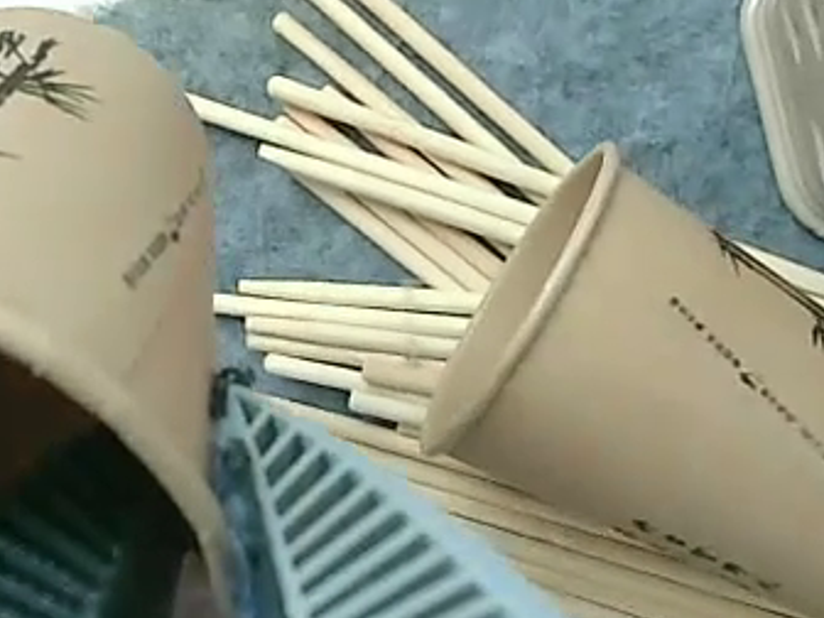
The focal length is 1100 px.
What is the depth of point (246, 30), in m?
0.30
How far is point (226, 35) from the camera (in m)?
0.30
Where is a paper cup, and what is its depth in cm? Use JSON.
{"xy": [638, 376], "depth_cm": 20.1}
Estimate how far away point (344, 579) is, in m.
0.10
